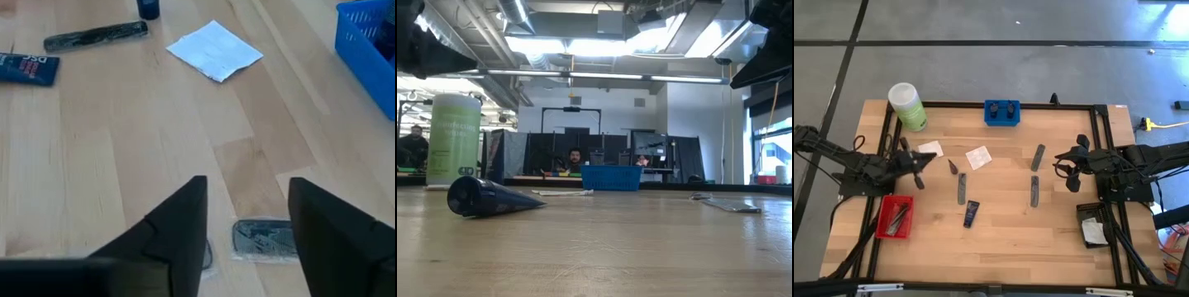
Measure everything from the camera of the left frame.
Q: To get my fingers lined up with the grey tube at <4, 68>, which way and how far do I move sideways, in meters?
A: Left by 0.243 meters
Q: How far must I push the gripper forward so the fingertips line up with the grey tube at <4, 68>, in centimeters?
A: 26.5 centimeters
